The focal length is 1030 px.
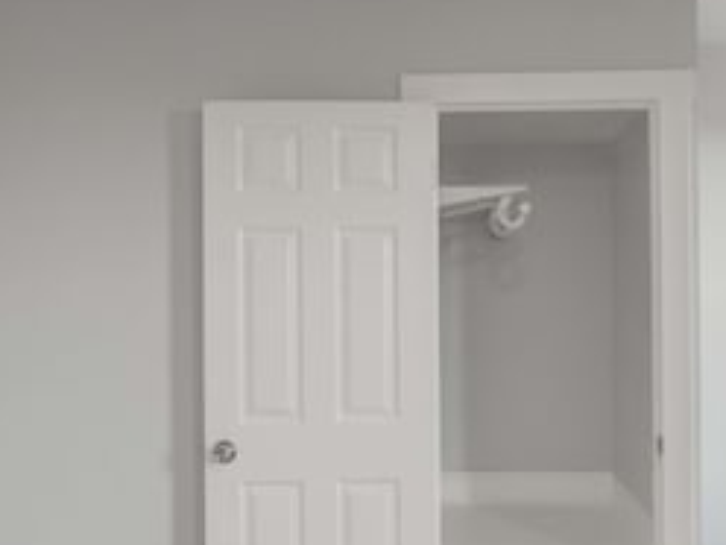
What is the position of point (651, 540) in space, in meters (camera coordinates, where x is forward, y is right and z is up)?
(3.33, 0.97, -0.90)

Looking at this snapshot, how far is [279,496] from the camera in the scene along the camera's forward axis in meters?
3.27

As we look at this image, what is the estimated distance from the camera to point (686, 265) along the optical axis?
10.7 feet

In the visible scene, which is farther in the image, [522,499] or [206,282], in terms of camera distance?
[522,499]

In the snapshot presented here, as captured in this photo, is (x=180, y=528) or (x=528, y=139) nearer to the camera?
(x=180, y=528)

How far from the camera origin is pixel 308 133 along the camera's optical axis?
10.8 feet

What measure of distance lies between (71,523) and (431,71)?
6.21 feet

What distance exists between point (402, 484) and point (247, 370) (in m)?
0.61

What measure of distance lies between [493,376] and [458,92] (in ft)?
5.21

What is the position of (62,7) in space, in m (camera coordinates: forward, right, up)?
(3.52, -0.97, 0.86)

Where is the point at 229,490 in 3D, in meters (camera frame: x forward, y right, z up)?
(3.28, -0.41, -0.69)

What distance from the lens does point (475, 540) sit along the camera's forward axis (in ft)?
12.5

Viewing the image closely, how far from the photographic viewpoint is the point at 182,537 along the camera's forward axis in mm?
3405

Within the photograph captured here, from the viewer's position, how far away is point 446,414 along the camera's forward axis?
4.57 m

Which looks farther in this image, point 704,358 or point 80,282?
point 704,358

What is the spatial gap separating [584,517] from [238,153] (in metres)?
2.12

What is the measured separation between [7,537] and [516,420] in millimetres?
2141

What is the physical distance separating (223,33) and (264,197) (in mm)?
595

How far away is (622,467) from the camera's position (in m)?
4.32

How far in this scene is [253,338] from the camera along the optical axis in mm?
3293

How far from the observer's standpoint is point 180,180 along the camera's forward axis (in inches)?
136
